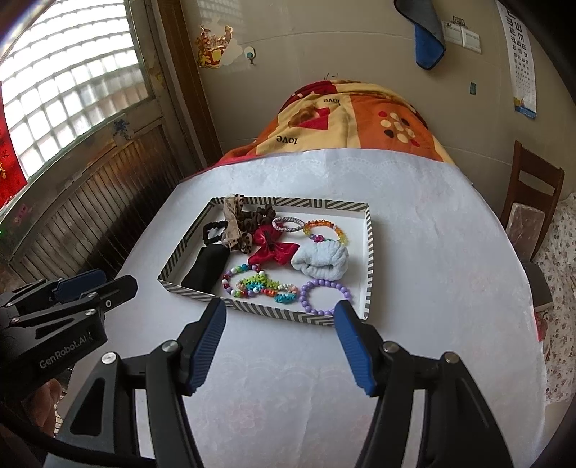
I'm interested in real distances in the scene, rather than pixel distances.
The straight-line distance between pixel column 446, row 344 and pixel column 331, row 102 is 0.69 m.
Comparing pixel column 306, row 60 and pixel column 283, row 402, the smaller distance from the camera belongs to pixel column 283, row 402.
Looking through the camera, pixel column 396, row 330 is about 0.25 m away.
